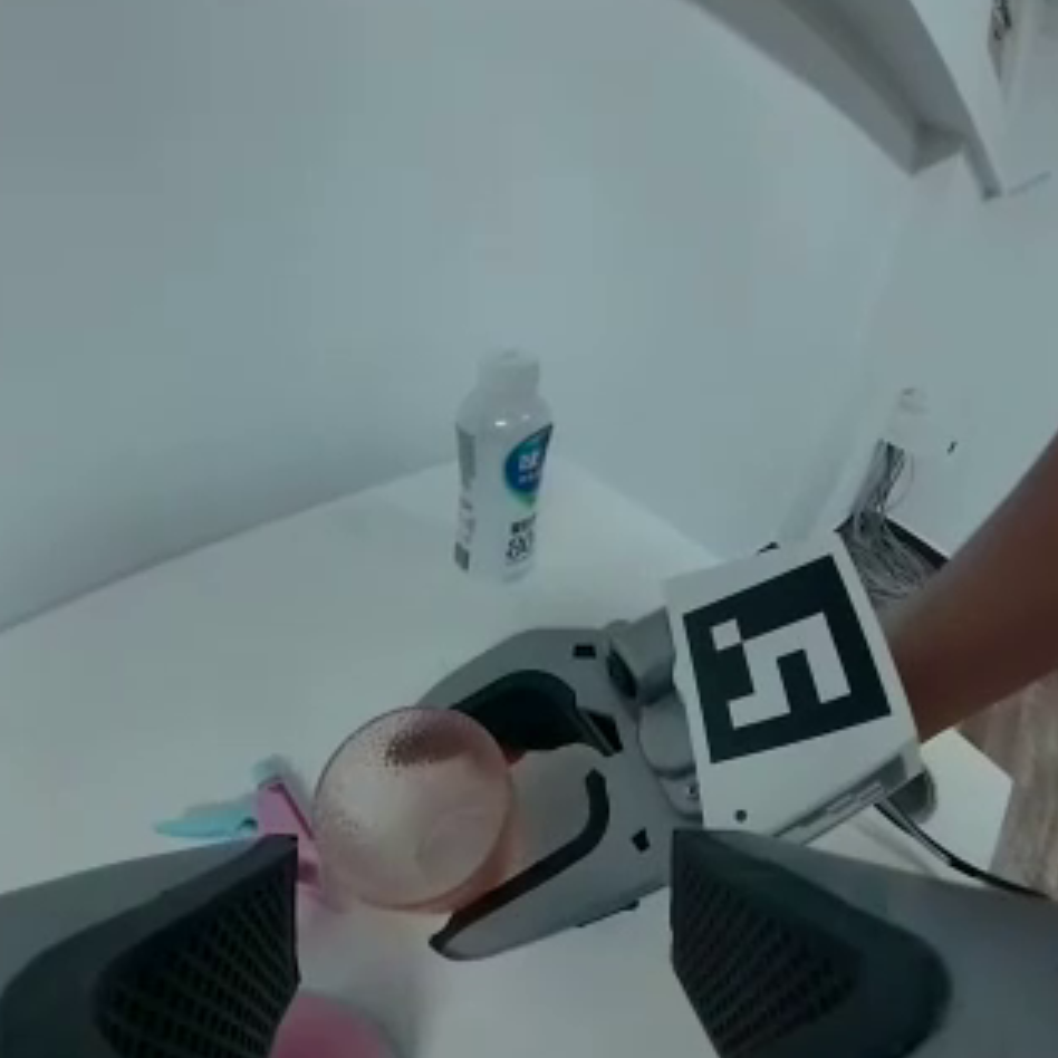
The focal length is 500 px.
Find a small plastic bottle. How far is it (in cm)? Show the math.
Position in the image: (493, 460)
Edges: (455, 465), (542, 467)
Apparent size = √((542 - 455)² + (467 - 465)²) = 87 px
True size ≈ 6.2 cm
Depth = focal length × true size / apparent size = 500 × 6.2 / 87 = 35.6 cm
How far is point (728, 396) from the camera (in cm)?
91.3
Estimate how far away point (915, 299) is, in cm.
123.1
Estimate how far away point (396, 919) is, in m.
0.23
